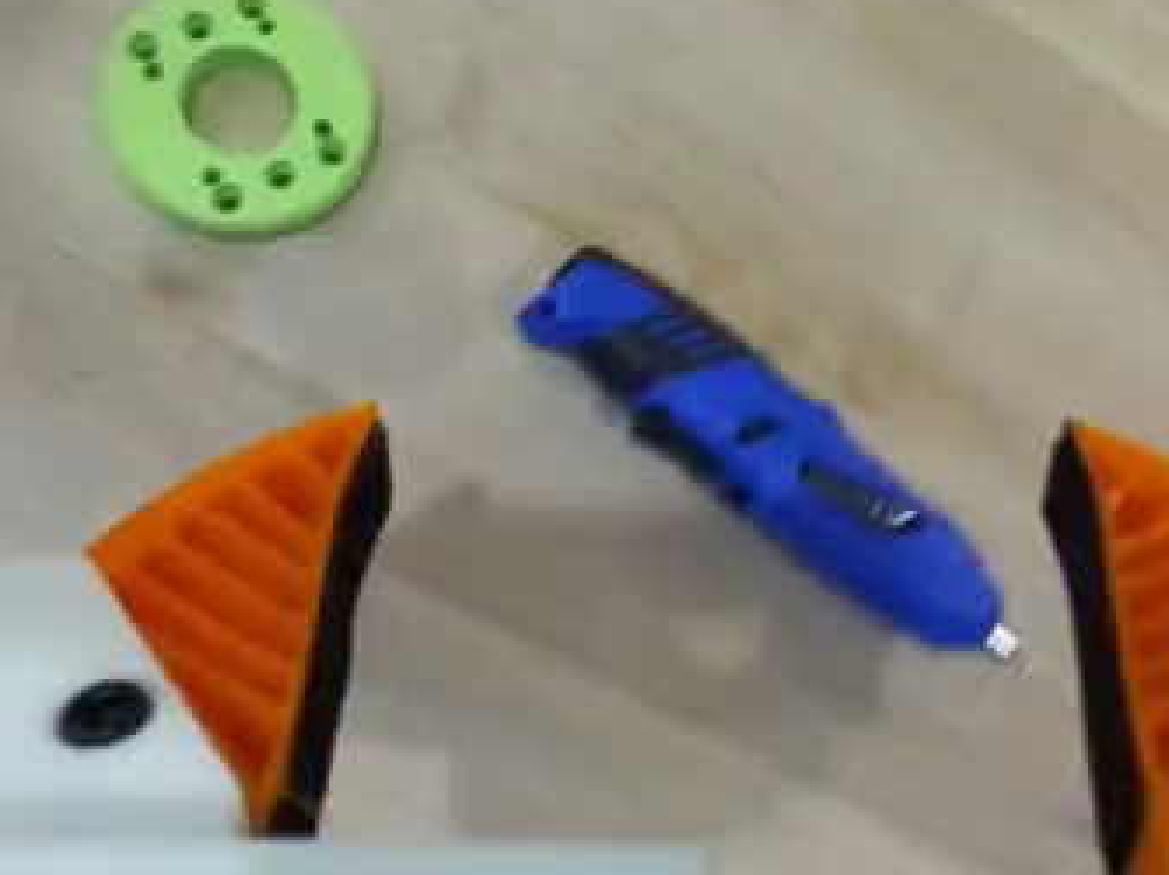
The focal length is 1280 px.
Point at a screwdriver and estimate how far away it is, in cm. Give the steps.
Position in the image: (750, 435)
Endpoints: (744, 517), (828, 409)
Apparent span = √((828 - 744)² + (517 - 409)²) = 137 px
Real span ≈ 4.9 cm
Distance = focal length × real span / apparent span = 1280 × 4.9 / 137 = 45.8 cm
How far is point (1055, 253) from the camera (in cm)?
52.9
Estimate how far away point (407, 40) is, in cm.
46.9
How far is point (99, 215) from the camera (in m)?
0.44
